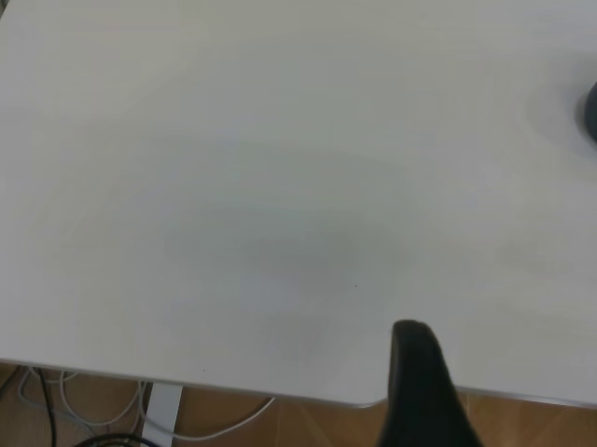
Q: What's the z-distance of the surface at (231, 133) from the camera? No need to be exact. Write numbers in words.
A: four hundred ninety-four millimetres
Q: Can you tell if the surface at (215, 50) is closer to the camera than the surface at (275, 297)? True or false?
A: false
Q: If I drew a straight line from the surface at (405, 84) to the surface at (165, 284), how long would it be? No need to be exact. Write numbers in words.
A: two hundred eighty-seven millimetres
Q: Give me the depth of the surface at (460, 277). No need to be exact. Write numbers in words.
A: four hundred sixty millimetres
